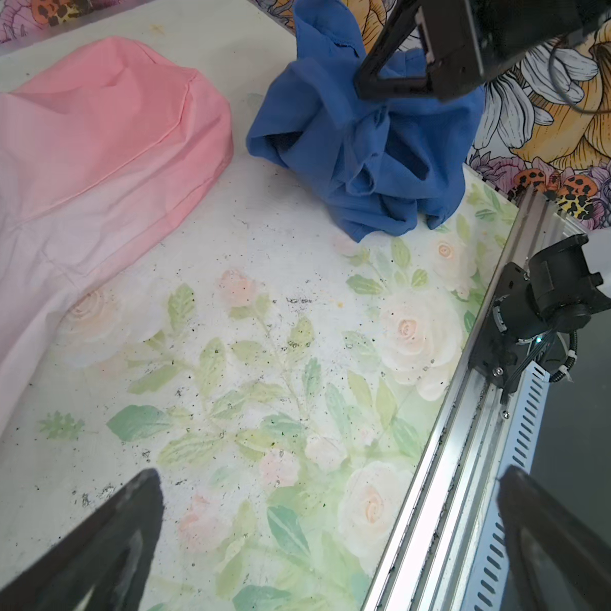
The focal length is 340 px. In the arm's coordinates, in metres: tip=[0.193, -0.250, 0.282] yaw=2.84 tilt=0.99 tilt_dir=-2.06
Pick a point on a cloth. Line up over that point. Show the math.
Cloth: pixel (20, 192)
Spot straight below the gripper: (254, 494)
Error right in the image ≈ -0.249 m
Error up in the image ≈ 0.241 m
Image right, in the arm's axes = (cos(yaw), sin(yaw)) = (cos(2.84), sin(2.84)) = (-0.955, 0.297)
Image up, in the arm's axes = (-sin(yaw), cos(yaw)) = (-0.297, -0.955)
Move = error right * image right + error up * image up = -0.249 * (-0.955, 0.297) + 0.241 * (-0.297, -0.955) = (0.166, -0.304) m
Target = tip + move = (0.193, -0.250) + (0.166, -0.304) = (0.359, -0.554) m
Length of the move = sqrt(0.166^2 + (-0.304)^2) = 0.346 m
Lined up already (within 0.02 m)? 0.346 >= 0.02, so no
